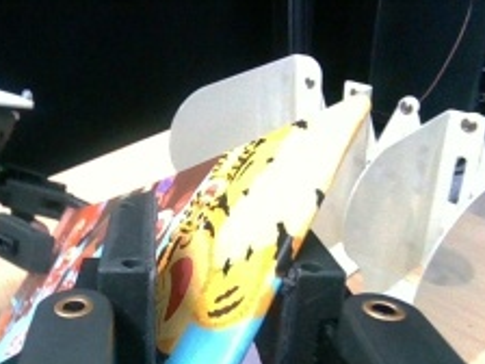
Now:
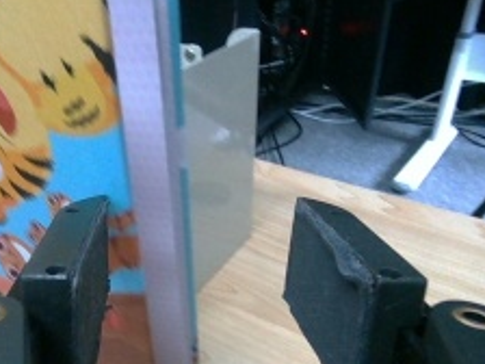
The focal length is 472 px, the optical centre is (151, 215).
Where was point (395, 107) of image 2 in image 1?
out of view
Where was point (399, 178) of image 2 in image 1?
out of view
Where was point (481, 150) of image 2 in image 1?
out of view
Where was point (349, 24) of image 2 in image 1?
out of view
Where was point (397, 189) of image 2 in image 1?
out of view
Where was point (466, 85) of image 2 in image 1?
out of view
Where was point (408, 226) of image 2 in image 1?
out of view
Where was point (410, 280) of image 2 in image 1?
on the gripper
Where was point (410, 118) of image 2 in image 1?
out of view
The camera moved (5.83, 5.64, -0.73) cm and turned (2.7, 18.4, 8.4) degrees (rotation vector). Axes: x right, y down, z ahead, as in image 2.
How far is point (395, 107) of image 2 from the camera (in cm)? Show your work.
Match in image 1: out of view, so can't triangulate
Estimated depth ≈ 179.1 cm
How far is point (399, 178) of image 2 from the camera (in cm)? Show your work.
Match in image 1: out of view, so can't triangulate
Estimated depth ≈ 146.7 cm
